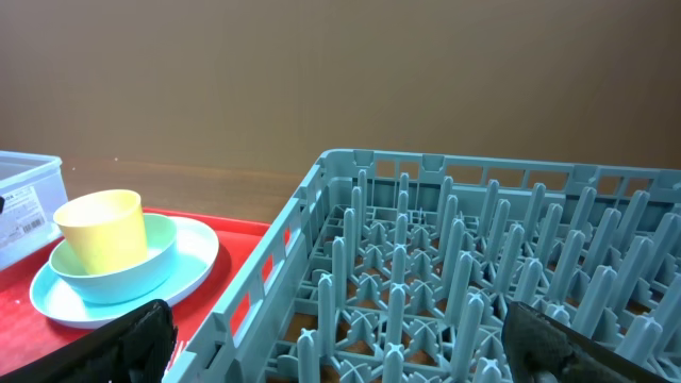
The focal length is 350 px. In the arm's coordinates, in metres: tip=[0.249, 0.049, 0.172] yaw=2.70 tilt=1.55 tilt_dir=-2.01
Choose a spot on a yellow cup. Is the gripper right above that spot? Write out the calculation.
Yellow cup: pixel (100, 218)
Where the gripper would land: below the picture
Offset right in the picture ≈ -0.242 m
Offset up in the picture ≈ 0.229 m
Picture right, in the arm's axes = (cos(yaw), sin(yaw)) = (cos(2.70), sin(2.70)) = (-0.904, 0.427)
Picture up, in the arm's axes = (-sin(yaw), cos(yaw)) = (-0.427, -0.904)
Move = offset right × picture right + offset up × picture up = -0.242 × (-0.904, 0.427) + 0.229 × (-0.427, -0.904) = (0.121, -0.310) m
New position = tip + move = (0.249, 0.049) + (0.121, -0.310) = (0.370, -0.261) m
Distance to move = √(0.121² + (-0.310)²) = 0.333 m
Lined up (within 0.02 m)? 0.333 ≥ 0.02, so no
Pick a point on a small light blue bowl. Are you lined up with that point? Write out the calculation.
Small light blue bowl: pixel (114, 287)
Where the gripper would land: below the picture
Offset right in the picture ≈ -0.208 m
Offset up in the picture ≈ 0.176 m
Picture right, in the arm's axes = (cos(yaw), sin(yaw)) = (cos(2.70), sin(2.70)) = (-0.904, 0.427)
Picture up, in the arm's axes = (-sin(yaw), cos(yaw)) = (-0.427, -0.904)
Move = offset right × picture right + offset up × picture up = -0.208 × (-0.904, 0.427) + 0.176 × (-0.427, -0.904) = (0.113, -0.248) m
New position = tip + move = (0.249, 0.049) + (0.113, -0.248) = (0.362, -0.199) m
Distance to move = √(0.113² + (-0.248)²) = 0.273 m
Lined up (within 0.02 m)? 0.273 ≥ 0.02, so no
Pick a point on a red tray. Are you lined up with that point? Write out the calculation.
Red tray: pixel (32, 335)
Where the gripper would land: below the picture
Offset right in the picture ≈ -0.279 m
Offset up in the picture ≈ 0.152 m
Picture right, in the arm's axes = (cos(yaw), sin(yaw)) = (cos(2.70), sin(2.70)) = (-0.904, 0.427)
Picture up, in the arm's axes = (-sin(yaw), cos(yaw)) = (-0.427, -0.904)
Move = offset right × picture right + offset up × picture up = -0.279 × (-0.904, 0.427) + 0.152 × (-0.427, -0.904) = (0.187, -0.257) m
New position = tip + move = (0.249, 0.049) + (0.187, -0.257) = (0.436, -0.208) m
Distance to move = √(0.187² + (-0.257)²) = 0.318 m
Lined up (within 0.02 m)? 0.318 ≥ 0.02, so no
